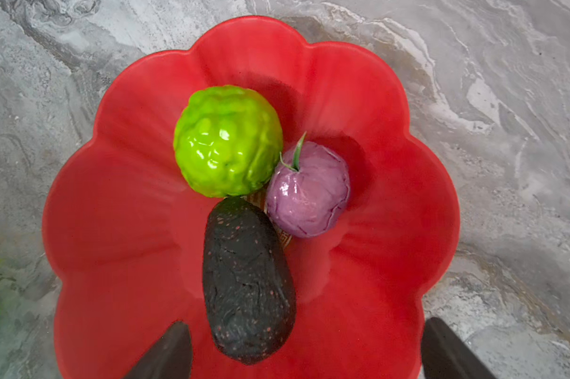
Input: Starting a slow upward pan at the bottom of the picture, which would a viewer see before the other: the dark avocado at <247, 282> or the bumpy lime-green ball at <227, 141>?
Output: The dark avocado.
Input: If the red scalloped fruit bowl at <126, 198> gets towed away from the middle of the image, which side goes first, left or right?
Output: Left.
